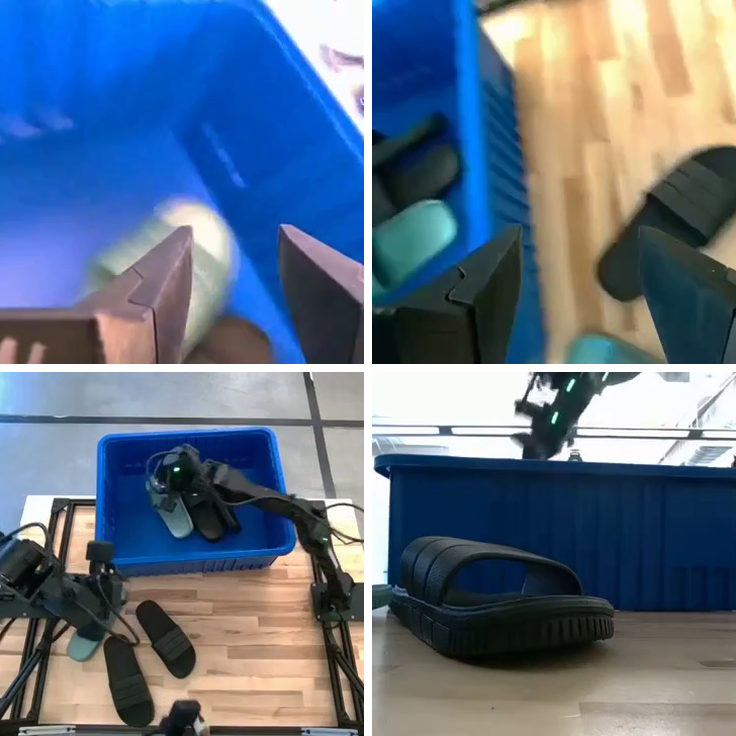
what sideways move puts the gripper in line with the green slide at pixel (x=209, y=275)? Left by 0.9cm.
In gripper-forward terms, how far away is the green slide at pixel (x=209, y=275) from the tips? 15.9cm.
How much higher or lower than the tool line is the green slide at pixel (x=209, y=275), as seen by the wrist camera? Down by 13.1cm.
